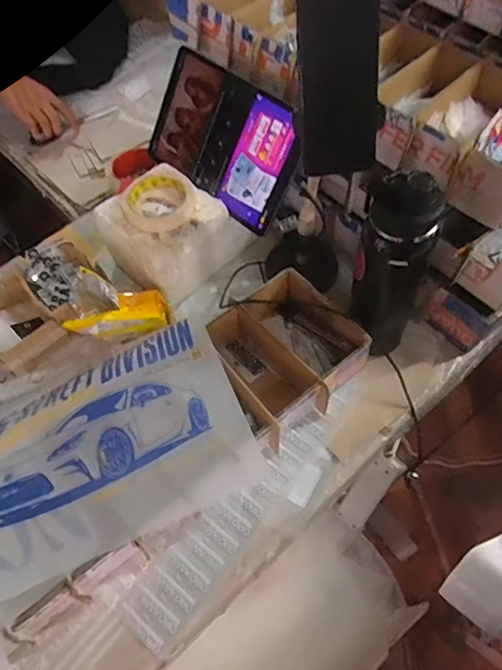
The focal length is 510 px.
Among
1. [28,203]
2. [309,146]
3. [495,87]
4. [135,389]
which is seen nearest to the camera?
[309,146]

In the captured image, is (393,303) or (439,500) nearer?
(393,303)

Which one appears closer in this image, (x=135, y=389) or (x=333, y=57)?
(x=333, y=57)

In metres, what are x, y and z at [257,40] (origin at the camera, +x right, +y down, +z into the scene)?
(0.010, -0.407, 0.699)

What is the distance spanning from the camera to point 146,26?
1.207 meters

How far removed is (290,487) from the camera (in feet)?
1.972

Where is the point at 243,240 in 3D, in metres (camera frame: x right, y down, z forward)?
(-0.012, -0.143, 0.761)

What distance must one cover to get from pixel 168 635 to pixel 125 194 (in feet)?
1.773

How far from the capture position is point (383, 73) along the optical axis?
72.6cm

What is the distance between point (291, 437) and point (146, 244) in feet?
1.031

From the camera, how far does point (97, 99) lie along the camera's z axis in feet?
3.484

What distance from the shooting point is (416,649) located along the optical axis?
1191 mm

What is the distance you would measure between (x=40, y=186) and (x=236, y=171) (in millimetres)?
463

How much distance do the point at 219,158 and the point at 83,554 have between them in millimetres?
527

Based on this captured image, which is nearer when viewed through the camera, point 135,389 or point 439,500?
point 135,389

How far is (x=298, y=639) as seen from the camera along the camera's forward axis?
2.925ft

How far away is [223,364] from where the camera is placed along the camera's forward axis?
600 millimetres

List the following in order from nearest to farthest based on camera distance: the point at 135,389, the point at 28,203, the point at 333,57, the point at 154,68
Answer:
the point at 333,57 < the point at 135,389 < the point at 154,68 < the point at 28,203

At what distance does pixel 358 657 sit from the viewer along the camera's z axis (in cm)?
86.1

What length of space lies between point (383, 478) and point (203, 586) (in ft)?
0.944

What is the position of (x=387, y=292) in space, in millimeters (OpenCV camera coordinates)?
(173, -54, 642)

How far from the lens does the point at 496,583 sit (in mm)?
451

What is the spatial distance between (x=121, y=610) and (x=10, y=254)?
1.222 m
